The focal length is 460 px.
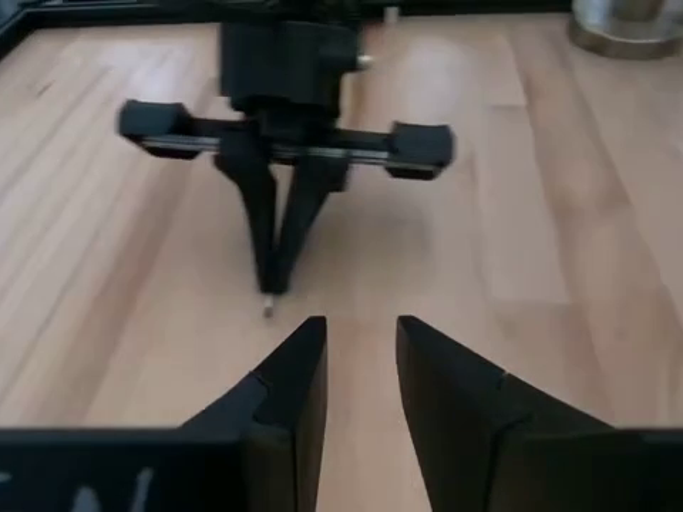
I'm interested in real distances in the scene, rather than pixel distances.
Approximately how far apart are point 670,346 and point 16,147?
0.482m

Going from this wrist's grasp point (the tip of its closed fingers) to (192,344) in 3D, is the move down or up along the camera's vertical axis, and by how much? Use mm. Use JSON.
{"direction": "down", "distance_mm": 29}

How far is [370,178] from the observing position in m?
0.327

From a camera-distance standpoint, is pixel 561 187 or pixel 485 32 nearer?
pixel 561 187

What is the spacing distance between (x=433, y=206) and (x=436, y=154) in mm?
58

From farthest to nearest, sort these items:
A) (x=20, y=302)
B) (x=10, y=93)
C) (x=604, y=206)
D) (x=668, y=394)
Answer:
(x=10, y=93)
(x=604, y=206)
(x=20, y=302)
(x=668, y=394)

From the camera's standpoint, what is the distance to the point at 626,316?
0.248 metres

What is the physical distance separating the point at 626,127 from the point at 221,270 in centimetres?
31.2

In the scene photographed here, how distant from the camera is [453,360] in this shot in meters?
0.081

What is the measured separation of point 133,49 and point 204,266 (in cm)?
32.3

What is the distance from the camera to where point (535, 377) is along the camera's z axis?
0.228 metres

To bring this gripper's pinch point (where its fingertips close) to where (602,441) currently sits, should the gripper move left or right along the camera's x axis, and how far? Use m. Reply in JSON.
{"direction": "right", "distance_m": 0.017}

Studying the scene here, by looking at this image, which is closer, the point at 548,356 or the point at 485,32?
the point at 548,356

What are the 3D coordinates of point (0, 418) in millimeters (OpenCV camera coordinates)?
(-175, 84, 226)

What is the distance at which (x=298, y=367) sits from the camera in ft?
0.254

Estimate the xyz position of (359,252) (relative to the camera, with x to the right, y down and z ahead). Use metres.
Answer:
(0.011, -0.002, 0.284)

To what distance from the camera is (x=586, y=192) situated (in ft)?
1.010

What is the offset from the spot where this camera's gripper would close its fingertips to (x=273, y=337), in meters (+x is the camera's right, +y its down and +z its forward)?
(-0.042, 0.024, 0.140)

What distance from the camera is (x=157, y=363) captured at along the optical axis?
24.3 cm

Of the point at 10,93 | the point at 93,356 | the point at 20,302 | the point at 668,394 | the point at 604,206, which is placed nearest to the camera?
the point at 668,394

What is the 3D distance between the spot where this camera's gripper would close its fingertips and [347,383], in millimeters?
129

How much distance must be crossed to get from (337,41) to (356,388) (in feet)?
0.542

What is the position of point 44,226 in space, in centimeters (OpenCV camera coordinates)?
(-20.8, -2.1, 31.3)

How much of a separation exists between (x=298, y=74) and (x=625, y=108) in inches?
11.20

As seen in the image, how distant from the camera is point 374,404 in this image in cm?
22.3

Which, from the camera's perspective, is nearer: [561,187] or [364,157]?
[364,157]

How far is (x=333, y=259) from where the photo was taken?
0.926ft
